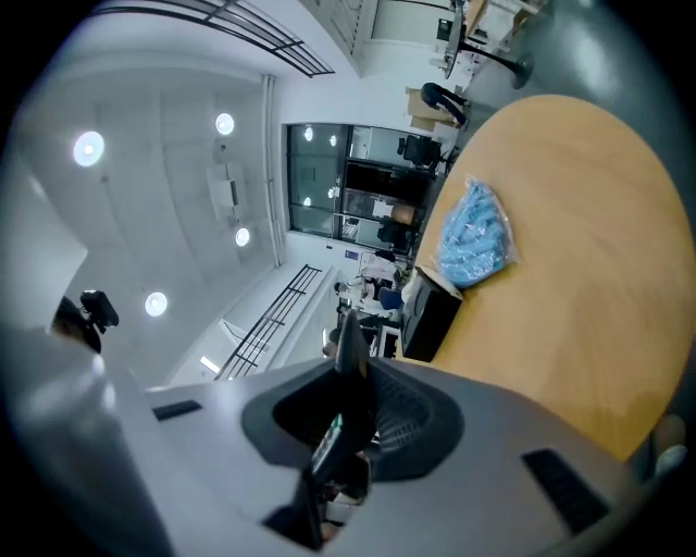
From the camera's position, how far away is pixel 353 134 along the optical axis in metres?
3.301

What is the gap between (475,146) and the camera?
347 mm

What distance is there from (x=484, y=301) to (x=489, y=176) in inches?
11.43

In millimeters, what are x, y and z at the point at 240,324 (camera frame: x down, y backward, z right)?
(1221, -3662, -2826)

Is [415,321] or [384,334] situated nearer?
[415,321]

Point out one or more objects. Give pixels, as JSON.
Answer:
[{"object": "calculator", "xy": [336, 422]}]

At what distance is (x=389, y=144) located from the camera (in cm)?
328.0

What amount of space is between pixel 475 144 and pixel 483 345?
1.835ft

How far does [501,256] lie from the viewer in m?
0.201

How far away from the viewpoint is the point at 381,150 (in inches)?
134.74

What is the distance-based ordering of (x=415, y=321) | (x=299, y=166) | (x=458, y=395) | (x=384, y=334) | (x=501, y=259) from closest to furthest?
(x=458, y=395), (x=501, y=259), (x=415, y=321), (x=384, y=334), (x=299, y=166)

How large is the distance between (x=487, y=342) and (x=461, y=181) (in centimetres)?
50.8

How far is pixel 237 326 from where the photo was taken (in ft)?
11.866

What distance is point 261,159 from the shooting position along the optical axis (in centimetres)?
358.8

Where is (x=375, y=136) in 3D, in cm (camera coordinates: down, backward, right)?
(-339.4, -323.7, 58.6)

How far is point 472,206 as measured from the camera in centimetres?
27.3

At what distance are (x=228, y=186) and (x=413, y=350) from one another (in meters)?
4.527

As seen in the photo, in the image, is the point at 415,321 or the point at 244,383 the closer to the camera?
the point at 244,383
